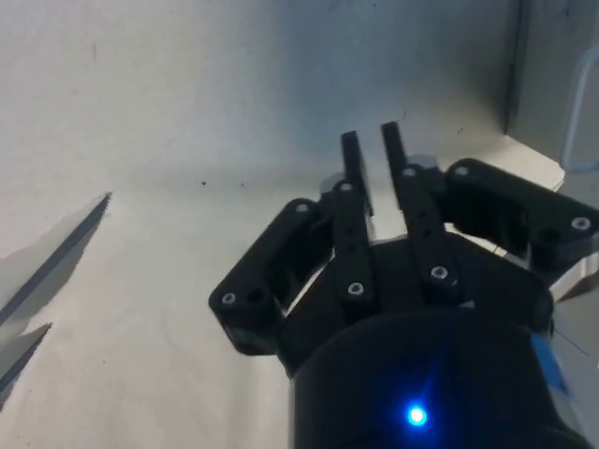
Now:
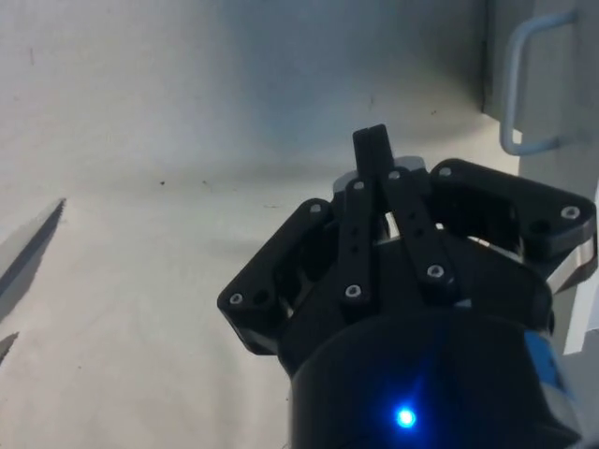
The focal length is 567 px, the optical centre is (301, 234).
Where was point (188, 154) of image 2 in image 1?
[230, 157]
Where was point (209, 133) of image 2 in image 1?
[251, 137]
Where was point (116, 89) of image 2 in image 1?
[170, 89]
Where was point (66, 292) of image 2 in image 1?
[101, 285]
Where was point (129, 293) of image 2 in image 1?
[160, 290]
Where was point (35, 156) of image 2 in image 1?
[87, 150]
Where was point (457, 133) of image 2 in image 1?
[480, 152]
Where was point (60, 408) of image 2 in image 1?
[81, 402]
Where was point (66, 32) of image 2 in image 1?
[131, 31]
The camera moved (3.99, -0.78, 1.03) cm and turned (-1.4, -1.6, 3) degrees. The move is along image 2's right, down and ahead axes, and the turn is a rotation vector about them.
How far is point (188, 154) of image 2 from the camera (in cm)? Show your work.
In image 1: (230, 157)
Lens distortion: small
Without the rotation = (230, 157) rotated by (1.4, 1.6, -3) degrees = (242, 147)
Shift in x = 242 - 188 = 54 px
Pixels from centre = 242 - 301 = -59 px
Depth = (focal length × move right - pixels from centre × move ahead) / shift = (567 × 3.99 - (-59) × 1.03) / 54 = (2262.33 - (-60.77)) / 54 = 2323.1 / 54 = 43.0 cm
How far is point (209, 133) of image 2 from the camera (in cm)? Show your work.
In image 1: (251, 137)
Lens distortion: small
Without the rotation = (251, 137) rotated by (1.4, 1.6, -3) degrees = (261, 125)
Shift in x = 261 - 209 = 52 px
Pixels from centre = 261 - 301 = -40 px
Depth = (focal length × move right - pixels from centre × move ahead) / shift = (567 × 3.99 - (-40) × 1.03) / 52 = (2262.33 - (-41.2)) / 52 = 2303.53 / 52 = 44.3 cm
